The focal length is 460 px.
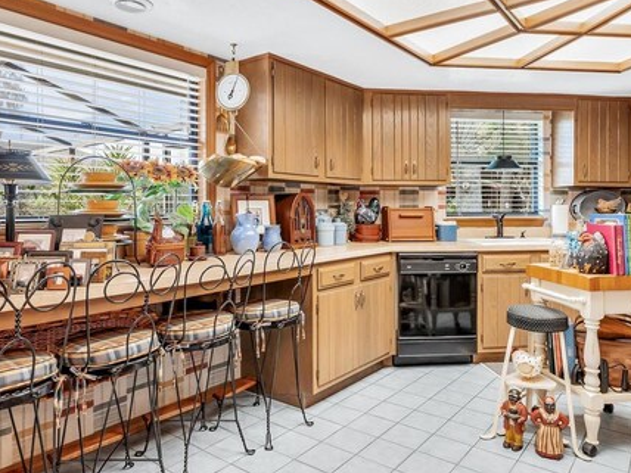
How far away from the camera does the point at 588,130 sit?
164 inches

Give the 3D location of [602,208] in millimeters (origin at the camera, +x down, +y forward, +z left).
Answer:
(-155, 2523, -1579)

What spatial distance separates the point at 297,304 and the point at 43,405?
1.36m

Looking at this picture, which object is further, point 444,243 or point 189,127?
point 444,243

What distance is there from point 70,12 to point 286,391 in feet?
8.27

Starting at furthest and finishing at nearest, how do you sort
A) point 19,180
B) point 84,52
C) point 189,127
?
point 189,127 > point 84,52 > point 19,180

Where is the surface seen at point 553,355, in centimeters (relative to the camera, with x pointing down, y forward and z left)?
(66, 257, -132)

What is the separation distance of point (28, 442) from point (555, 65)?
3980mm

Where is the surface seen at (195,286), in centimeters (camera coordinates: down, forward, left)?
(24, 227, 59)

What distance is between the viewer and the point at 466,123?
444 cm

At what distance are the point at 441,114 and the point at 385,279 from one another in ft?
5.31

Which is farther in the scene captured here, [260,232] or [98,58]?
[260,232]

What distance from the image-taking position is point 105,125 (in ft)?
8.65

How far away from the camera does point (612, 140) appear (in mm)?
4190

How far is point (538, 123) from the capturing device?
445 centimetres

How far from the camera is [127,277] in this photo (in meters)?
2.06

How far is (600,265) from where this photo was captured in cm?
231

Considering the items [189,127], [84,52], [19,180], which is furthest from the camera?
[189,127]

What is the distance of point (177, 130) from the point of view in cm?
303

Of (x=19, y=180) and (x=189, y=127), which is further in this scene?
(x=189, y=127)

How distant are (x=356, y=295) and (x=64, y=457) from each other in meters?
1.90

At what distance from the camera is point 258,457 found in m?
2.33

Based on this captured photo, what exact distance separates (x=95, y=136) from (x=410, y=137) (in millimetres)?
2543
